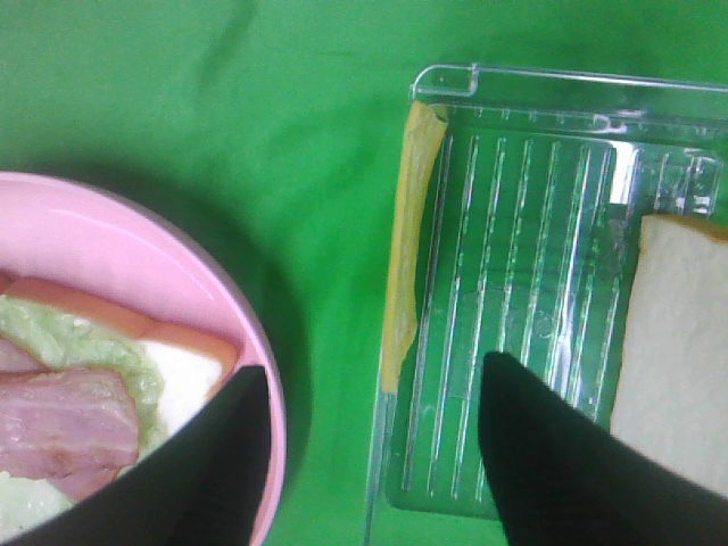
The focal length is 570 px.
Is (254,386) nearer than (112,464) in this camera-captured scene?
Yes

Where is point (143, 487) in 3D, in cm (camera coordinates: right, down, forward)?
(-2.8, 3.0, 7.4)

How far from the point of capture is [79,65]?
9.47 inches

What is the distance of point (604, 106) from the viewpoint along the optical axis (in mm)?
231

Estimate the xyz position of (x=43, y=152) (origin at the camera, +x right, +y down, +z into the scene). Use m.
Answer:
(-0.138, -0.043, 0.248)

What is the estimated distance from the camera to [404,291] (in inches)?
8.04

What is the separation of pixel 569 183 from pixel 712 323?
0.253 ft

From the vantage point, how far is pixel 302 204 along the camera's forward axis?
0.806ft

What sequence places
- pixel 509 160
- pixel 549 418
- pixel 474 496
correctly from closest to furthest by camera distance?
pixel 549 418 < pixel 509 160 < pixel 474 496

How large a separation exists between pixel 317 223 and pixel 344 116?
4.7cm

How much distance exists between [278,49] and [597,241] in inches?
6.10

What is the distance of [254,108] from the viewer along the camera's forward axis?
0.239 meters

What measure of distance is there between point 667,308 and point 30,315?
24.8 centimetres

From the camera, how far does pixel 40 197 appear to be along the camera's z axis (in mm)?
238

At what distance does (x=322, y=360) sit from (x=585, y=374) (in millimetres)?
115

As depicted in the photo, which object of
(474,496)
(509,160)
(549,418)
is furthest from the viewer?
(474,496)

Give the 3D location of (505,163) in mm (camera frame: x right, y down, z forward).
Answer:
(59, -37, 237)

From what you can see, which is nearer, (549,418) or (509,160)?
(549,418)

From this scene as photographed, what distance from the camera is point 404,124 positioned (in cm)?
23.7

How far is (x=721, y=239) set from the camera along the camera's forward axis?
0.190 meters

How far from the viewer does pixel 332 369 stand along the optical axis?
256mm

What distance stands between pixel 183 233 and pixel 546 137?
5.99 inches
